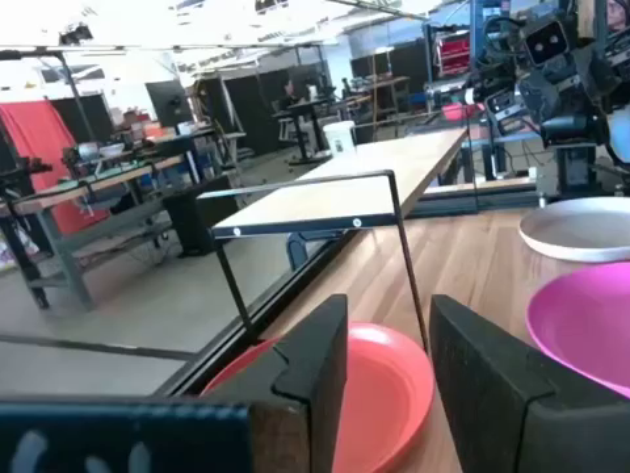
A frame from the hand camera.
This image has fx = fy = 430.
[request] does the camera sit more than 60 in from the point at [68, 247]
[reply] yes
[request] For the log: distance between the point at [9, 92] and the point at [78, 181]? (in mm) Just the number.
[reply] 1149
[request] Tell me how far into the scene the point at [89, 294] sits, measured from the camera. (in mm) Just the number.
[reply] 3739
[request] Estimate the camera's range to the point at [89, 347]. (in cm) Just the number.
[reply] 278
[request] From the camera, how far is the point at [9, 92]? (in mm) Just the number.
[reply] 3943
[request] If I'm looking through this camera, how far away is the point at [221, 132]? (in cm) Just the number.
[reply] 479
